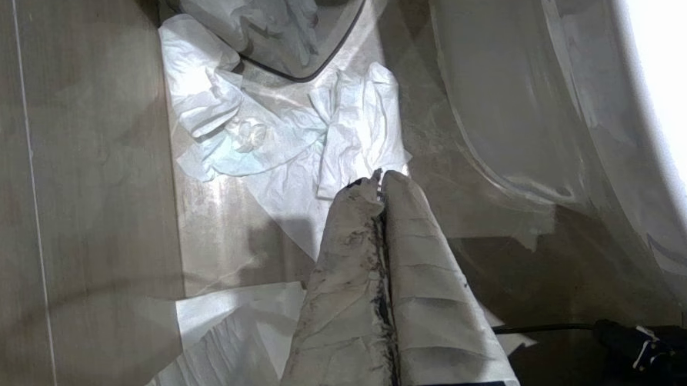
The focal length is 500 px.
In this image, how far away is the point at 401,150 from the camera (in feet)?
2.052

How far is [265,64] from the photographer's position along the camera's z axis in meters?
0.618

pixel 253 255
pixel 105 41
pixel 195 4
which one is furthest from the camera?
pixel 253 255

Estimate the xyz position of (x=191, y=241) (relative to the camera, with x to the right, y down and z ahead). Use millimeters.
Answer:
(-186, 59, 618)

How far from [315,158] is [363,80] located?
0.109 meters

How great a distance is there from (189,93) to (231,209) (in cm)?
14.6

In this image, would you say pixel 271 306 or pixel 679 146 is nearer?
pixel 679 146

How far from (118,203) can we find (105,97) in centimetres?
9.8

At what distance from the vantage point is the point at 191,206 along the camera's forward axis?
2.033 ft

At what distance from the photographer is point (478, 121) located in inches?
24.48

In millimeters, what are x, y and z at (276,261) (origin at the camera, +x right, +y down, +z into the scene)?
(-82, 84, 620)

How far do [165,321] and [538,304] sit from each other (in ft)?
1.447

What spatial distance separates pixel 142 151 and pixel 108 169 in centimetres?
8.2

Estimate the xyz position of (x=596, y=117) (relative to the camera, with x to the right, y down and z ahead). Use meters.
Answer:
(0.111, -0.033, 0.228)

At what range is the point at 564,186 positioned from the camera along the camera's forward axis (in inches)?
22.93

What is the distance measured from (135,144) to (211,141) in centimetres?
10.7

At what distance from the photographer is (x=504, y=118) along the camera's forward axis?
1.973 feet

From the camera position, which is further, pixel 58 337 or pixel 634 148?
pixel 58 337

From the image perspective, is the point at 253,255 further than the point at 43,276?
Yes

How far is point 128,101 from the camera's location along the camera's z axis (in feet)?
1.697

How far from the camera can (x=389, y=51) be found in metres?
0.627

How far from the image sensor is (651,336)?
0.474 meters

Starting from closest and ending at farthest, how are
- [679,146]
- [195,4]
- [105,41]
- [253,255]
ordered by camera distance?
[679,146], [105,41], [195,4], [253,255]
